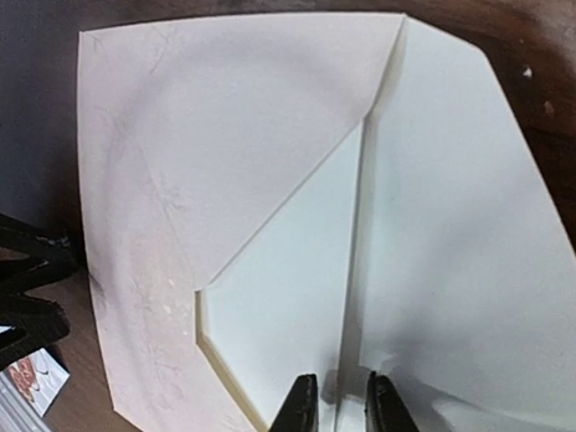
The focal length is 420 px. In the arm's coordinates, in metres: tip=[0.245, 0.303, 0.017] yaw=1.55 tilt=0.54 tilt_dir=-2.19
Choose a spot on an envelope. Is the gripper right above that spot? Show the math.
Envelope: at (317, 198)
Going straight down, the gripper lands at: (346, 390)
Error right in the picture ≈ -0.006 m
Error up in the picture ≈ 0.049 m
Picture right, in the arm's axes = (cos(yaw), sin(yaw)) = (cos(1.55), sin(1.55)) = (0.021, 1.000)
Picture up, in the arm's axes = (-sin(yaw), cos(yaw)) = (-1.000, 0.021)
Move = error right × picture right + error up × picture up = -0.006 × (0.021, 1.000) + 0.049 × (-1.000, 0.021) = (-0.049, -0.005) m
Goal = tip + move = (0.245, 0.303) + (-0.049, -0.005) = (0.196, 0.298) m
Distance to move = √((-0.049)² + (-0.005)²) = 0.049 m
Lined up (within 0.02 m)? 0.049 ≥ 0.02, so no
